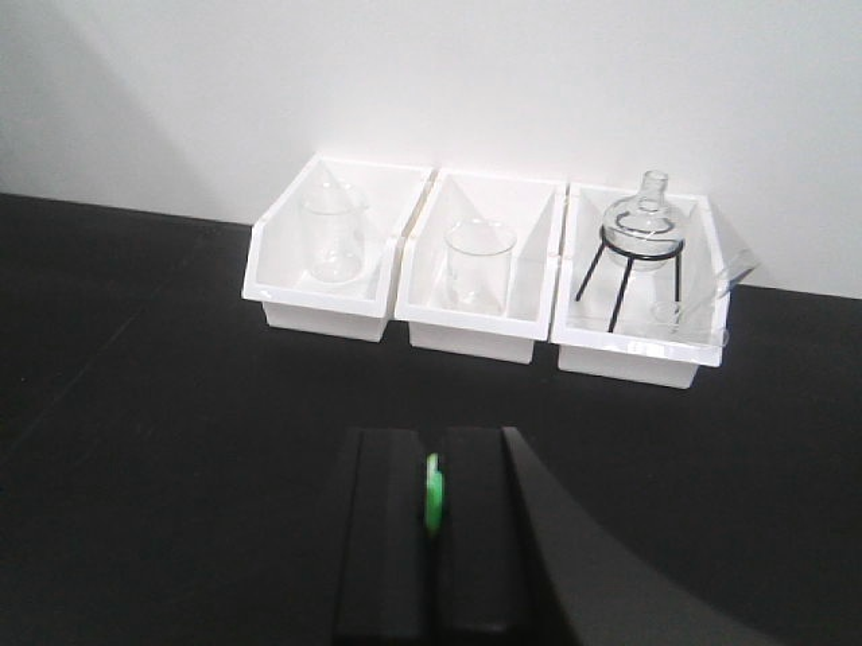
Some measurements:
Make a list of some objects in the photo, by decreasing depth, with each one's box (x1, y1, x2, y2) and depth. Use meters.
- clear glass beaker: [300, 168, 366, 283]; 0.815 m
- white plastic bin: [395, 170, 566, 363]; 0.812 m
- white plastic bin: [242, 156, 431, 342]; 0.733 m
- clear glass beaker: [444, 217, 517, 315]; 0.670 m
- clear glass flask: [602, 171, 686, 271]; 0.639 m
- white plastic bin: [551, 184, 729, 388]; 0.631 m

